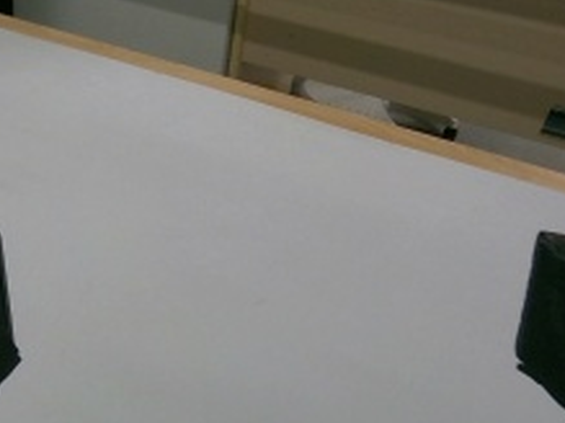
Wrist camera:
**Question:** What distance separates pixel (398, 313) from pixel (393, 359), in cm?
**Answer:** Approx. 3.1 cm

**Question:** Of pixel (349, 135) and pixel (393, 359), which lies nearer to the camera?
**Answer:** Pixel (393, 359)

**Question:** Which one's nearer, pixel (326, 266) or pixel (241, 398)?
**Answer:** Pixel (241, 398)

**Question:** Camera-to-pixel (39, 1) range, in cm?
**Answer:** Approx. 166.1 cm

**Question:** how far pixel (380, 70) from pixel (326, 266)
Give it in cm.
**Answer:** Approx. 126.6 cm

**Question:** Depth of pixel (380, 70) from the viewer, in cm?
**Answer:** Approx. 146.3 cm

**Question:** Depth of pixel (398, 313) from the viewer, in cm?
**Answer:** Approx. 25.7 cm

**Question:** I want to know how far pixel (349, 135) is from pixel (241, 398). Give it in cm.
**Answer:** Approx. 26.2 cm

